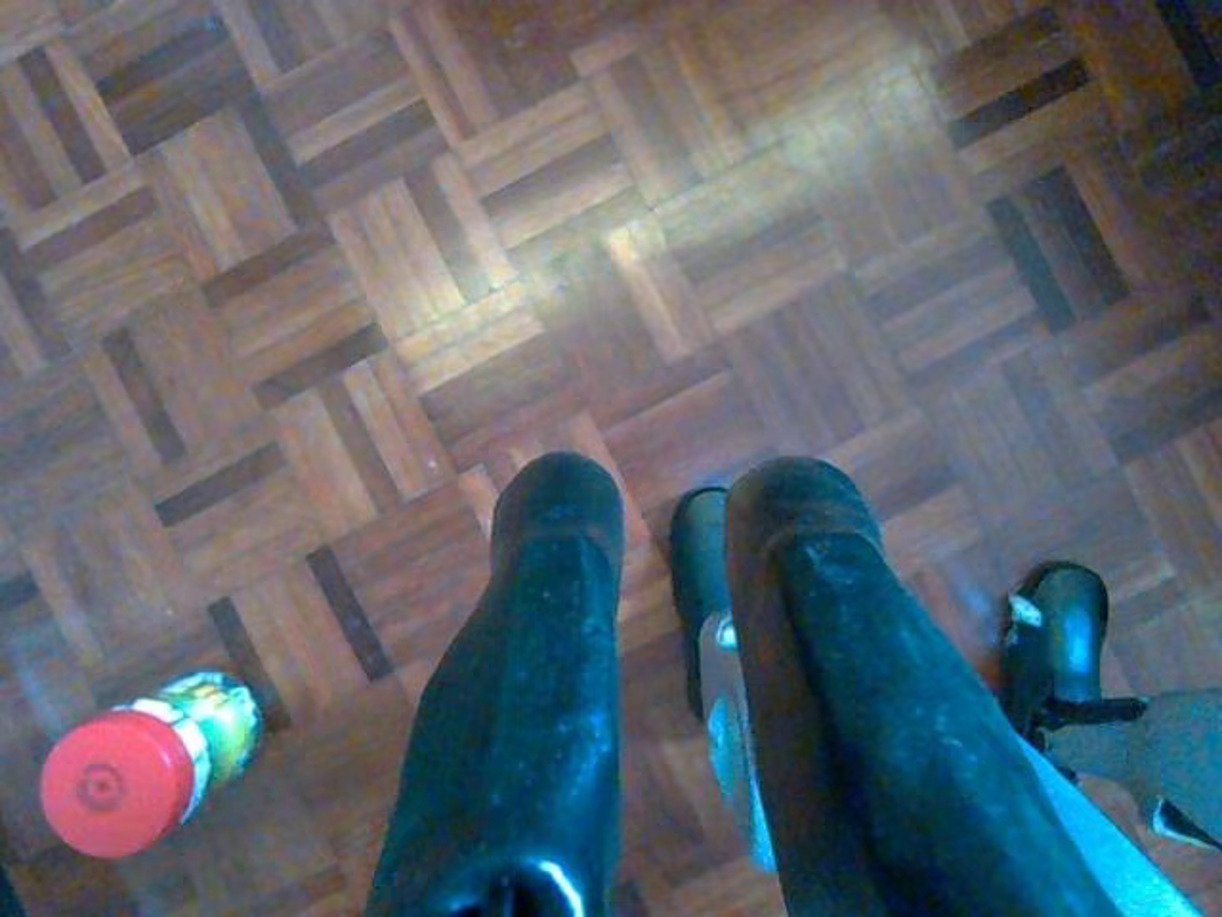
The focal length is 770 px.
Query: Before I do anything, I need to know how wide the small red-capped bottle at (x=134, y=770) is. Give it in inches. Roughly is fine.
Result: Probably around 4 in.
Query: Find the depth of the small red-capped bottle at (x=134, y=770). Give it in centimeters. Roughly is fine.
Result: Close to 55 cm.
